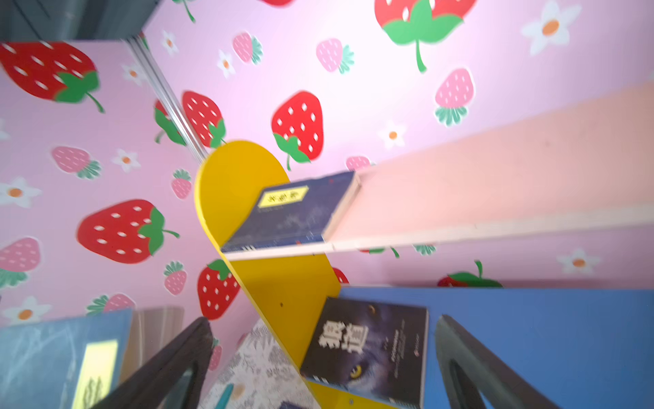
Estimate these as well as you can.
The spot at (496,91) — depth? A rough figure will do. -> about 406 mm
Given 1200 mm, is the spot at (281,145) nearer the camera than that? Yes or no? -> yes
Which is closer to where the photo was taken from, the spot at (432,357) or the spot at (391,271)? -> the spot at (432,357)
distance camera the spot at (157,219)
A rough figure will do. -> about 699 mm
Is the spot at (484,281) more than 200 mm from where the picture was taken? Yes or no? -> yes
